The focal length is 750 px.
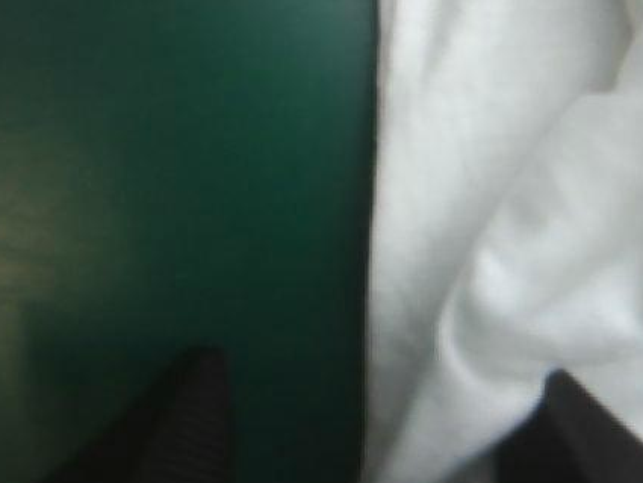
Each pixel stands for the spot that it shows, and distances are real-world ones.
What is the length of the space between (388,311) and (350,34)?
4.1cm

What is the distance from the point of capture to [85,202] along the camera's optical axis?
111 mm

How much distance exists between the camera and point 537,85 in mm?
106

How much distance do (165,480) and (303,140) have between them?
5.0 cm

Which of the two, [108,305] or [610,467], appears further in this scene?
[108,305]

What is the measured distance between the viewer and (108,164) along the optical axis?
11.0cm

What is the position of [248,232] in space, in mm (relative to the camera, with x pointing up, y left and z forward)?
(1, 11, 112)

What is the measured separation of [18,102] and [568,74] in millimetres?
78

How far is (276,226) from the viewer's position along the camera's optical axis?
0.368 feet

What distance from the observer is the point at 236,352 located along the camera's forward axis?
117mm

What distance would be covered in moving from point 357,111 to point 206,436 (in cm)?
5.0

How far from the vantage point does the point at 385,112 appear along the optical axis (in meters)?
0.106

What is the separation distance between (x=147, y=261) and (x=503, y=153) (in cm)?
5.5

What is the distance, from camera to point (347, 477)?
12.2 cm

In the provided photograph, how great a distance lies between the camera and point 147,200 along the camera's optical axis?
0.111m

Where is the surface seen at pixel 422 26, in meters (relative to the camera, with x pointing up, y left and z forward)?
(0.030, -0.014, 0.104)

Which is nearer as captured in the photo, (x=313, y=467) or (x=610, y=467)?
(x=610, y=467)

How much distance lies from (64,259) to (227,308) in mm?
25

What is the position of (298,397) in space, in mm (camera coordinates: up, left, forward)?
(-24, 3, 118)

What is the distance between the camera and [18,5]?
105mm
